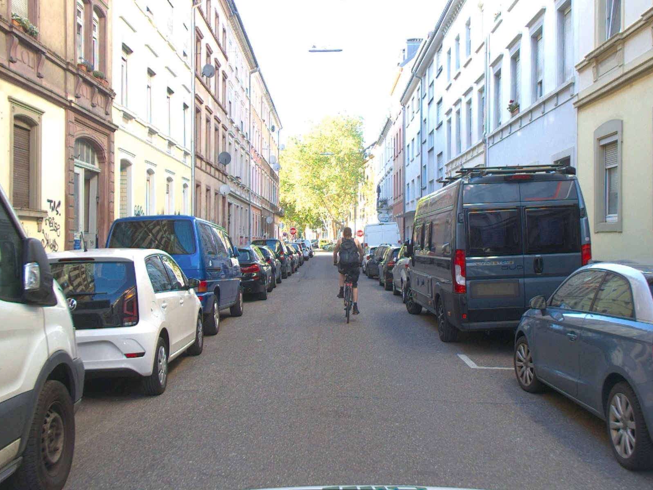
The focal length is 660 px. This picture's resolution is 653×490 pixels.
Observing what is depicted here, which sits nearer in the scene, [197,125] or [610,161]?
[610,161]

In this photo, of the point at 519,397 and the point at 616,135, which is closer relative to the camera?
the point at 519,397

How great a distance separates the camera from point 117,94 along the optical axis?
1890cm

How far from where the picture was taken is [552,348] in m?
6.41

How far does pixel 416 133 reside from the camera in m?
43.7

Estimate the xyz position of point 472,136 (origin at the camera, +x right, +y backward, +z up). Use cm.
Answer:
(594, -2660, 417)

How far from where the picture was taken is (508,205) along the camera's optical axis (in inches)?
370

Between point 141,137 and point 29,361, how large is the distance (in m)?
18.4

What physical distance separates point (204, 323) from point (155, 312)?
273 cm

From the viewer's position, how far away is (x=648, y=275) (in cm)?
486

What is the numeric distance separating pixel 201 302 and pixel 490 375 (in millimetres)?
4042

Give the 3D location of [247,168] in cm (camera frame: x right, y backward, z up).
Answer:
(-593, -4934, 544)

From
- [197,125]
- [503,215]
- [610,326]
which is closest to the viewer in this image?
[610,326]

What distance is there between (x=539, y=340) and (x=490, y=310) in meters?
2.41

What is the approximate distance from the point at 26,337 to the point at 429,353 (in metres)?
6.55

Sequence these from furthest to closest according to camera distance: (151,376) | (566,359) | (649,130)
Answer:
(649,130)
(151,376)
(566,359)

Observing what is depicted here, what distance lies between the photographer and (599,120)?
1424 centimetres

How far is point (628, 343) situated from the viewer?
4.76 meters

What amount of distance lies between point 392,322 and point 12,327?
32.0 ft

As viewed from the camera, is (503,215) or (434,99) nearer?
(503,215)

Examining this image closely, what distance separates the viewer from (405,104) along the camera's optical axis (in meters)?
49.6

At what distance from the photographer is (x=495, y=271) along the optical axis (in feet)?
30.6

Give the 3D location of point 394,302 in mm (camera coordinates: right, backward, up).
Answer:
(1733, -16880, -1415)
